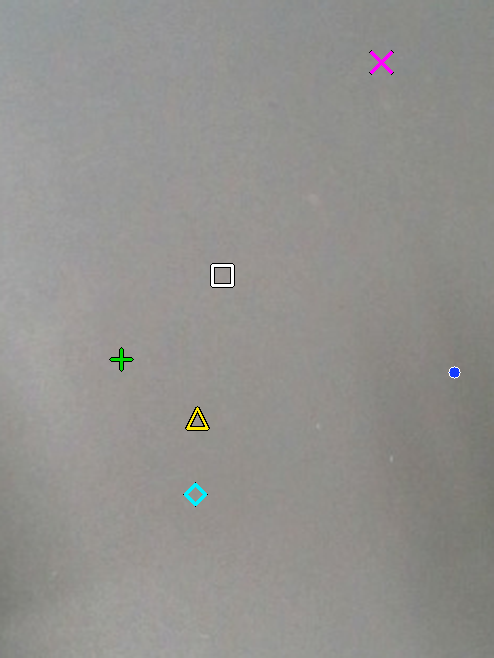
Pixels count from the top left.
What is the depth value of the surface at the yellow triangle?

About 0.558 metres.

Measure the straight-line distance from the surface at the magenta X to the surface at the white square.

Around 0.191 metres, point to point.

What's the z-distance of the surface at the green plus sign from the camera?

About 0.554 metres from the camera.

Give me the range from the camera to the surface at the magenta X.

The camera is 0.598 metres from the surface at the magenta X.

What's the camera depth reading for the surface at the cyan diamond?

Its depth is about 0.552 metres.

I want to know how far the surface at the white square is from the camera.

Roughly 0.569 metres from the viewpoint.

